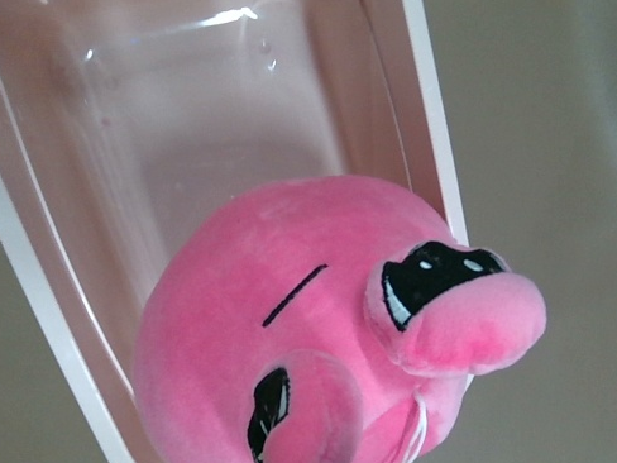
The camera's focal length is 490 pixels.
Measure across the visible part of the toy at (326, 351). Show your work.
Physical size ≈ 14.0 cm
Opposite edges: (197, 230), (430, 448)
Apparent size = √((430 - 197)² + (448 - 230)²) = 319 px
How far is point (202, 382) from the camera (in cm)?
19.8
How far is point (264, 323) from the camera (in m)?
0.197
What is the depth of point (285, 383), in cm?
15.7
